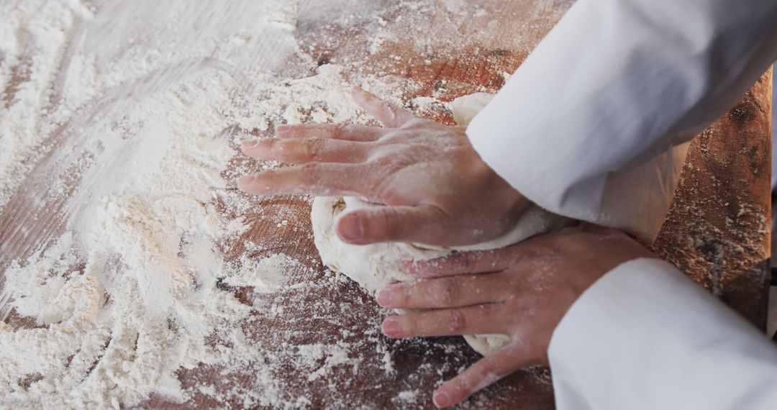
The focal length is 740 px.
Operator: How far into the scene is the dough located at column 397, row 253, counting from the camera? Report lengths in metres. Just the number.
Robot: 0.470
